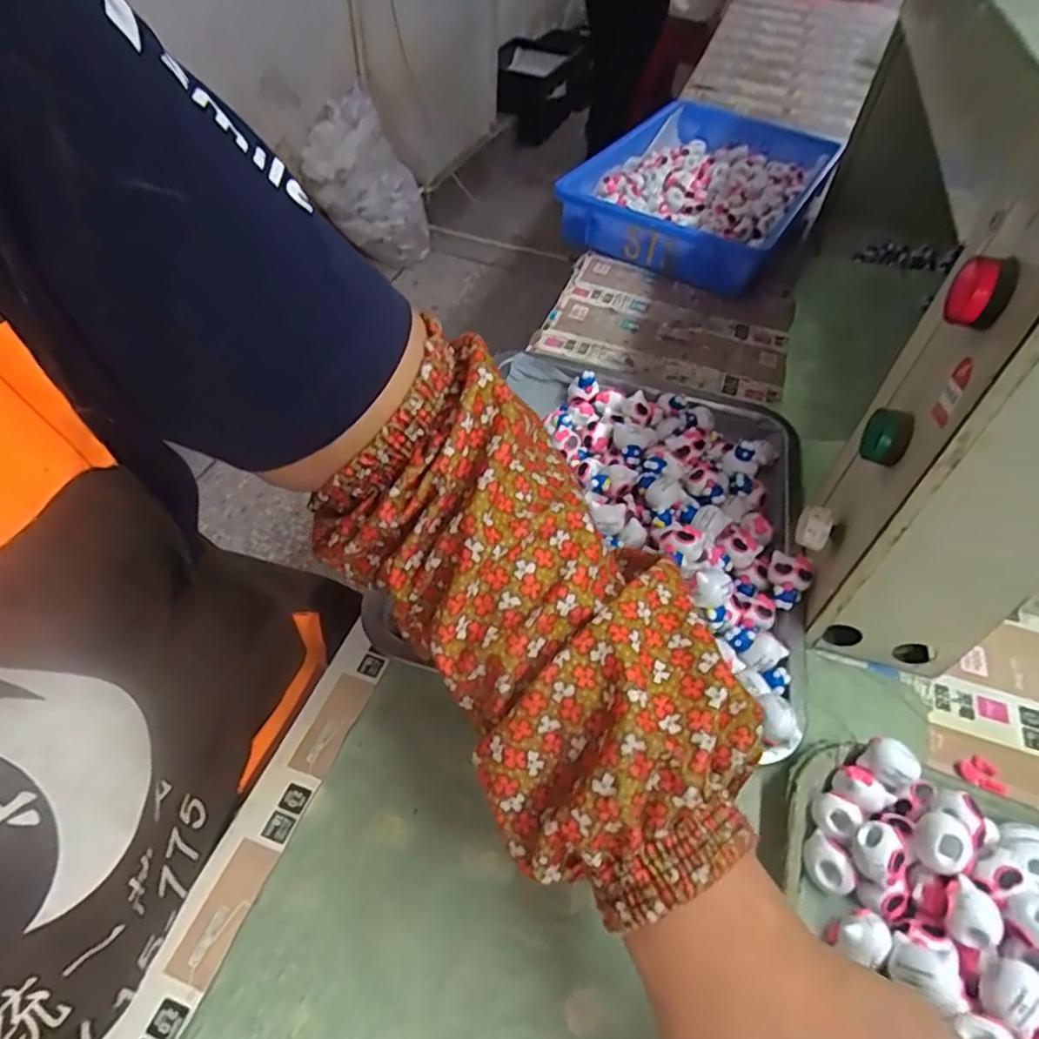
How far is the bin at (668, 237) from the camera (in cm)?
79.4
